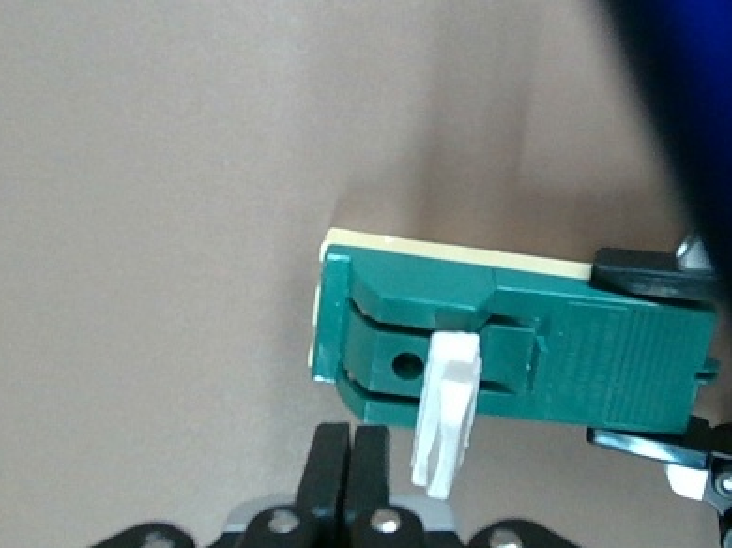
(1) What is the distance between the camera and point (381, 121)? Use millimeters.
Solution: The camera is 227 millimeters from point (381, 121).
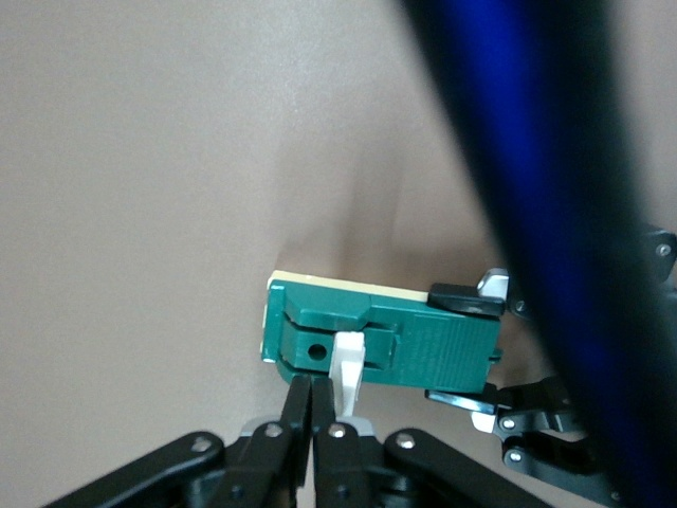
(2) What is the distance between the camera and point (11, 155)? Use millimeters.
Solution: The camera is 216 millimeters from point (11, 155).
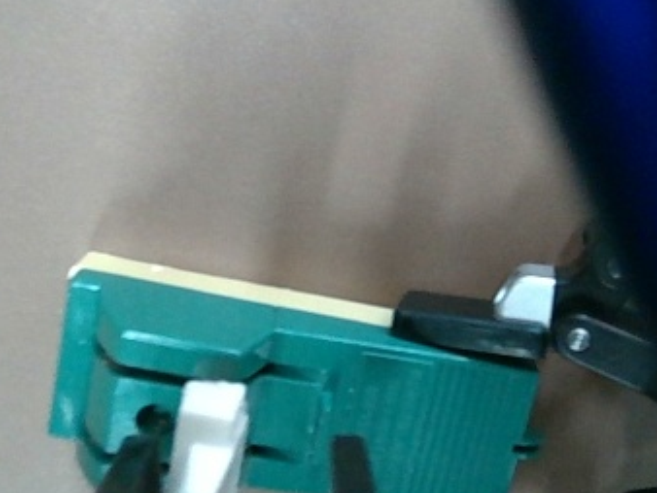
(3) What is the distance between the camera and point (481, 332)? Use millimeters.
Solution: The camera is 182 millimeters from point (481, 332).
